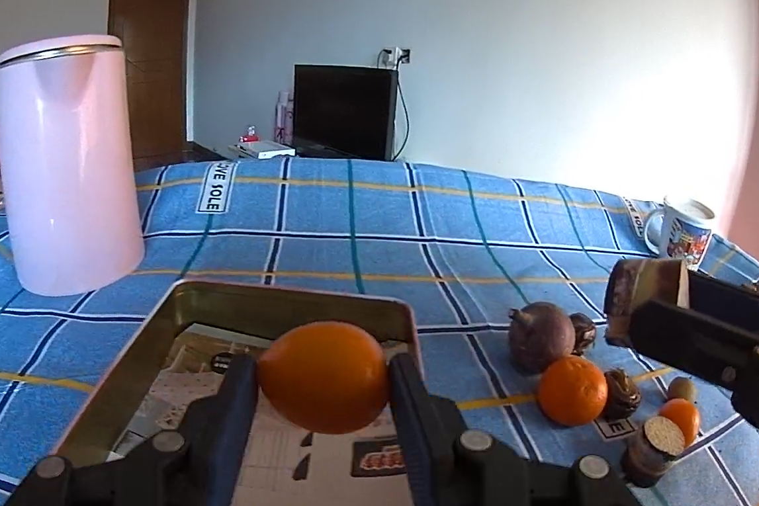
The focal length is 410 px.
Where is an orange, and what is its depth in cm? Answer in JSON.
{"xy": [324, 375], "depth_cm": 10.6}
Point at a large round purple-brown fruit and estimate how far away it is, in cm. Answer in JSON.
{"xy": [540, 330], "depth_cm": 23.3}
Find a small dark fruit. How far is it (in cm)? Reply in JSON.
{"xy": [585, 327], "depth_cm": 25.6}
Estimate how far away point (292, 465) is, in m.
0.182
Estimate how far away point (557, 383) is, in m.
0.203
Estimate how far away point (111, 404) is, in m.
0.169
